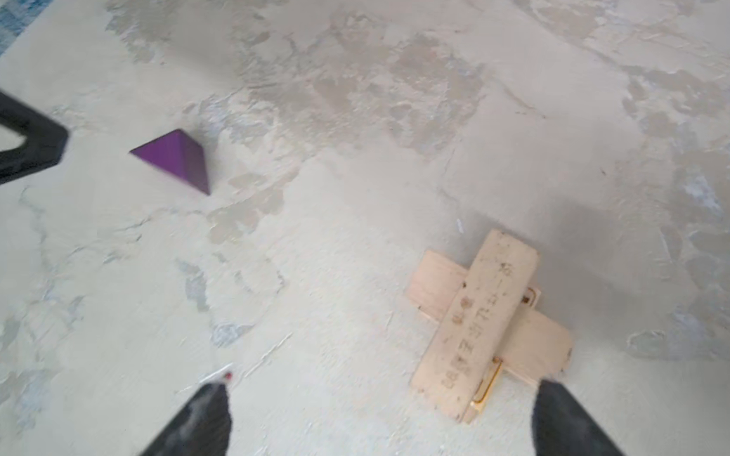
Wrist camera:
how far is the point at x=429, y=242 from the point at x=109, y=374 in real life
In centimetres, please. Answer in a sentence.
My estimate is 21.9 cm.

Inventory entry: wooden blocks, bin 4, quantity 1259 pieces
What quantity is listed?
The listed quantity is 1259 pieces.

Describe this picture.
A purple pyramid-shaped piece and two crossed light wooden pieces lie on a mottled pale surface, with dark blurry gripper parts at the edges.

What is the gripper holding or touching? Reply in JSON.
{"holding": null, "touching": null}

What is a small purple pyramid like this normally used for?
It looks like a toy or puzzle piece, normally used for play or learning shapes.

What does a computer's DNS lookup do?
Turns domain names into IP addresses

